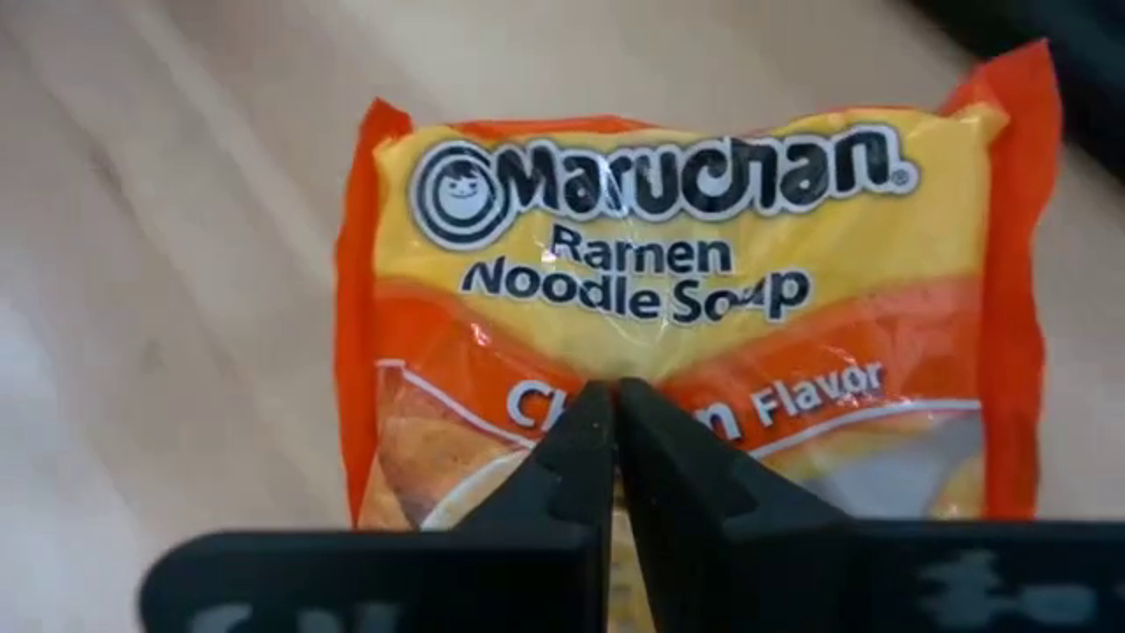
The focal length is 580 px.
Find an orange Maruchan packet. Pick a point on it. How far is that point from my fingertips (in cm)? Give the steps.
Where the fingertips would meet: at (618, 414), depth ~ 10.9 cm
Orange Maruchan packet: at (779, 269), depth ~ 10.8 cm
Ahead = object depth - fingertip depth = 10.8 - 10.9 = -0.1 cm
Right of the fingertips ~ 3.0 cm
Down from the fingertips ~ -2.7 cm
Distance = sqrt(ahead**2 + right**2 + down**2) = sqrt((-0.1)**2 + 3.0**2 + (-2.7)**2) = 4.0 cm
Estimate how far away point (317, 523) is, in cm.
14.3
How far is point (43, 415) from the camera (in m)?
0.16
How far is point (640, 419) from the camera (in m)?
0.09
